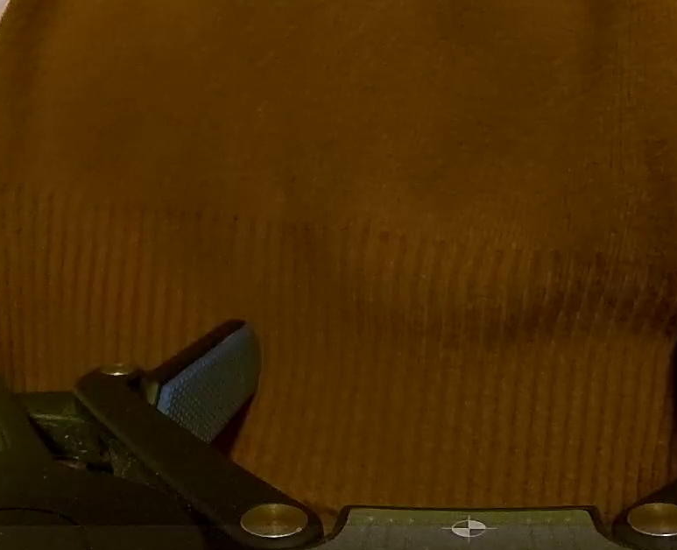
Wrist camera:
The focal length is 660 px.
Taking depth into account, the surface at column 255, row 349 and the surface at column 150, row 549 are 7.7 centimeters apart.
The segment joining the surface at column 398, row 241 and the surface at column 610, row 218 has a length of 4.4 centimeters.
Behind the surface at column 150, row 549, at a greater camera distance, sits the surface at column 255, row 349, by 7.6 centimeters.
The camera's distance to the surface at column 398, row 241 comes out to 13.5 centimeters.
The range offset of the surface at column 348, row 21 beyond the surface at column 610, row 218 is 2.3 centimeters.
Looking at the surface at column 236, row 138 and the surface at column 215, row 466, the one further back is the surface at column 236, row 138.
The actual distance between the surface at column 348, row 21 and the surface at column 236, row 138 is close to 3.8 centimeters.
